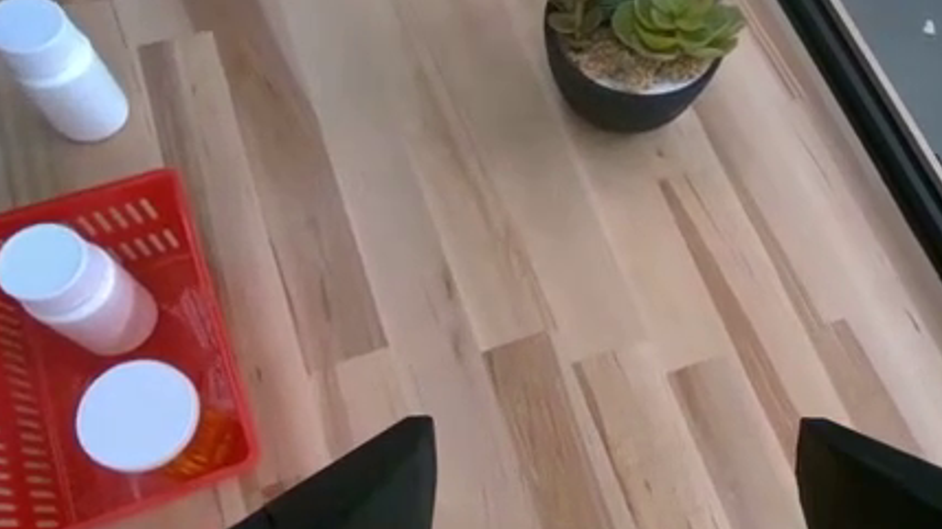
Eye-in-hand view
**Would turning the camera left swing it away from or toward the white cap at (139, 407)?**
toward

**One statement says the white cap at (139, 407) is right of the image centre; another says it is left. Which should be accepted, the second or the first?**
the second

